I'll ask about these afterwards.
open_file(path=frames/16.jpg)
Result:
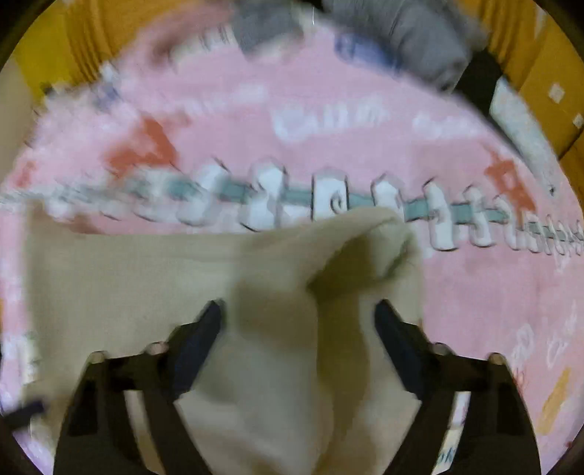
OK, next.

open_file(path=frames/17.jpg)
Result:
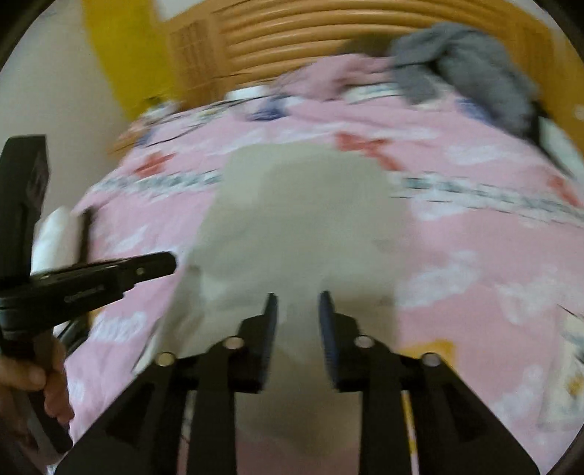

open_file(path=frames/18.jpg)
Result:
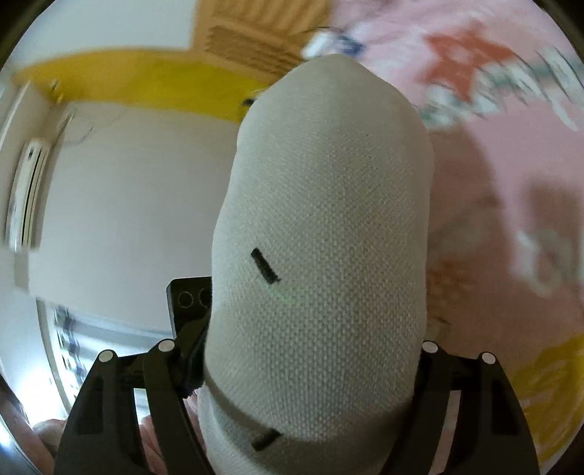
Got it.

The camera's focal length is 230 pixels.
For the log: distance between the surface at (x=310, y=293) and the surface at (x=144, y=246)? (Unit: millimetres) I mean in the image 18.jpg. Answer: 1598
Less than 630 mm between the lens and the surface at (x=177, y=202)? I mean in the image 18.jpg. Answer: no
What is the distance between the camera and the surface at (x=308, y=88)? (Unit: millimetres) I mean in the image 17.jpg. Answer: 479
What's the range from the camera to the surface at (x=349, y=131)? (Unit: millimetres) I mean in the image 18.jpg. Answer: 81
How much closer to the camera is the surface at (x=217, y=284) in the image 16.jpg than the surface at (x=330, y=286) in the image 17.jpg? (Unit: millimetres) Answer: 41
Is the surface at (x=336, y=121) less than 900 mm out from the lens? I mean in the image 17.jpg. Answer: yes
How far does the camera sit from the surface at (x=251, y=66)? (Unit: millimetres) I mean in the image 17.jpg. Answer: 721
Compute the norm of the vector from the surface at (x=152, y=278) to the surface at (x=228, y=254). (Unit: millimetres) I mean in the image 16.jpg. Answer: 76
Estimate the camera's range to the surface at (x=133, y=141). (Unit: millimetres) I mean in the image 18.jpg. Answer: 1209
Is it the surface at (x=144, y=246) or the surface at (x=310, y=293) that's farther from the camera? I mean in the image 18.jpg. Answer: surface at (x=144, y=246)
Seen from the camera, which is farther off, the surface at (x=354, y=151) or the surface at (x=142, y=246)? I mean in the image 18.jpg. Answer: surface at (x=142, y=246)
